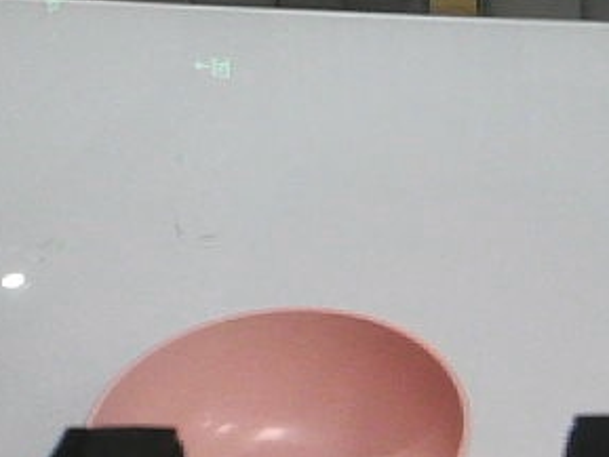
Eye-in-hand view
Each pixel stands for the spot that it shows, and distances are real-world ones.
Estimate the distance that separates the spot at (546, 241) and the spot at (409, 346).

Around 18.5 cm.

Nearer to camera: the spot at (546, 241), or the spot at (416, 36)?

The spot at (546, 241).

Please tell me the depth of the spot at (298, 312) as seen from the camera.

Around 42.5 cm.

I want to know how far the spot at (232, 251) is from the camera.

Around 57.7 cm.

